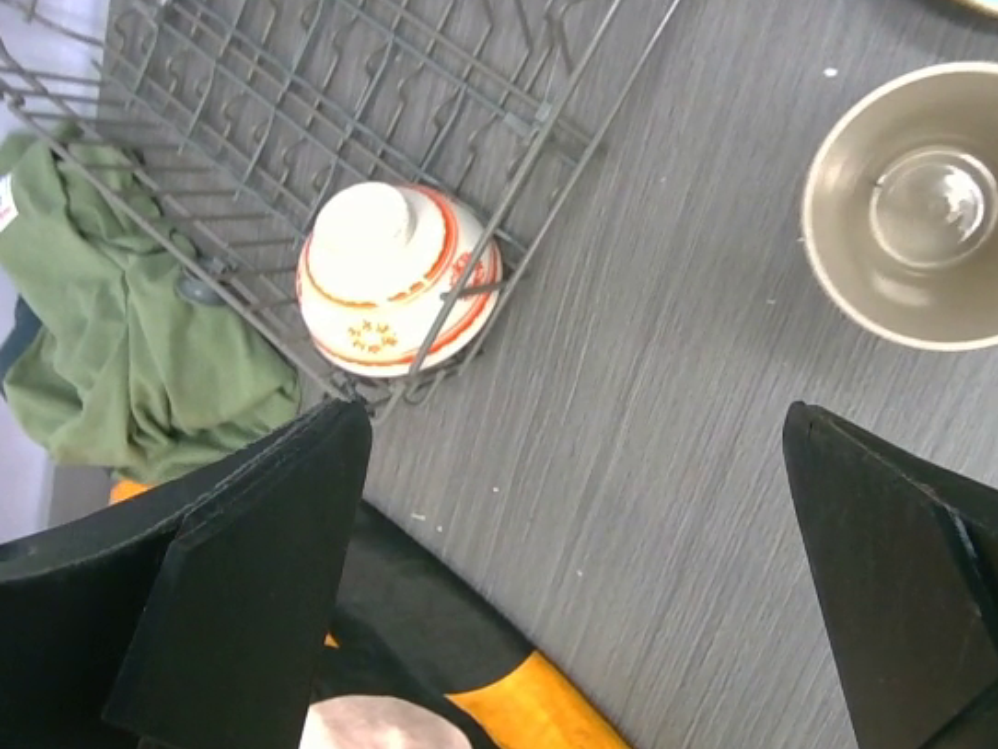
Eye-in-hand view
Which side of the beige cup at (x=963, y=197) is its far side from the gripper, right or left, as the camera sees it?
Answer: right
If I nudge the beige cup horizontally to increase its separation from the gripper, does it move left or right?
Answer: right
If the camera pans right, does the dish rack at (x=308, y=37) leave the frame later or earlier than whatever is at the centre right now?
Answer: earlier
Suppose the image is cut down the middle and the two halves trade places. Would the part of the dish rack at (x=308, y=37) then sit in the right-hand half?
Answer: yes
